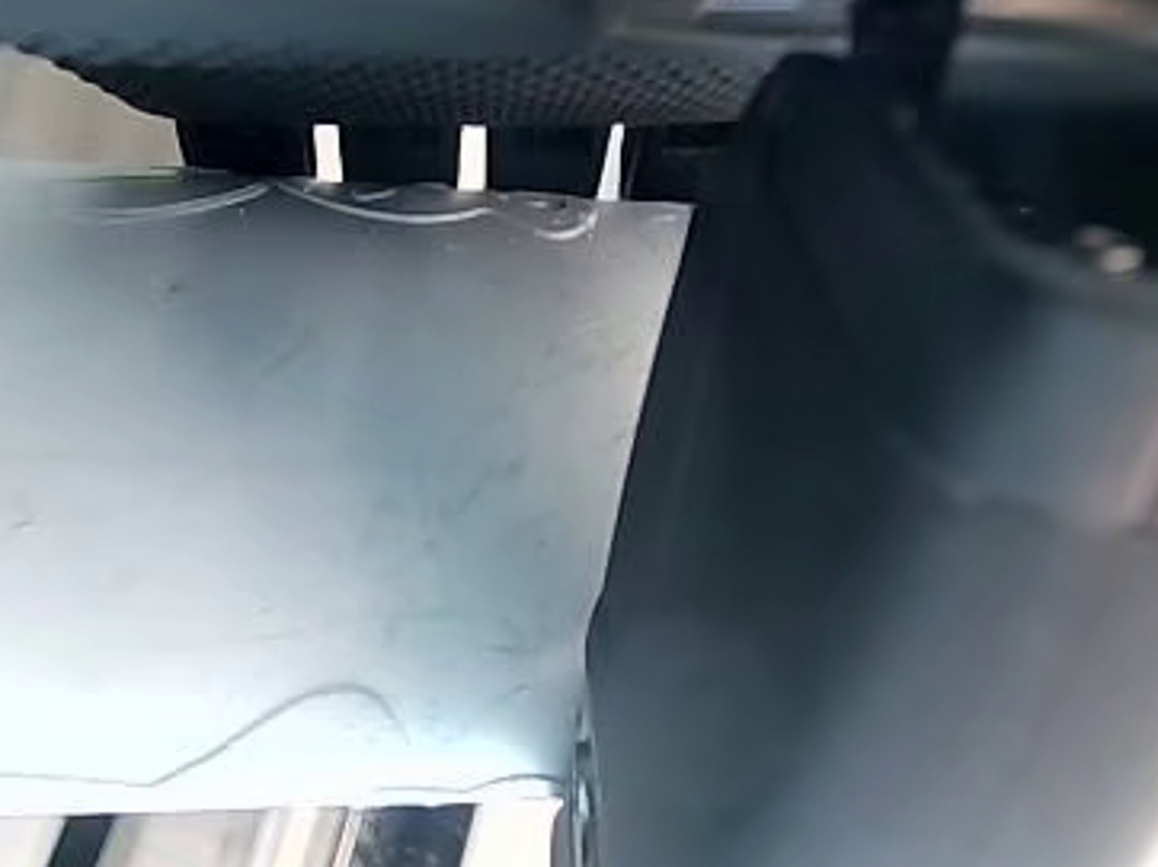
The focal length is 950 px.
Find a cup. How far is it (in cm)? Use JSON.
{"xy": [219, 526], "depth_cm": 7.8}
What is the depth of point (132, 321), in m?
0.081
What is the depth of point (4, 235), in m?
0.087
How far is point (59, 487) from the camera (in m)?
0.078
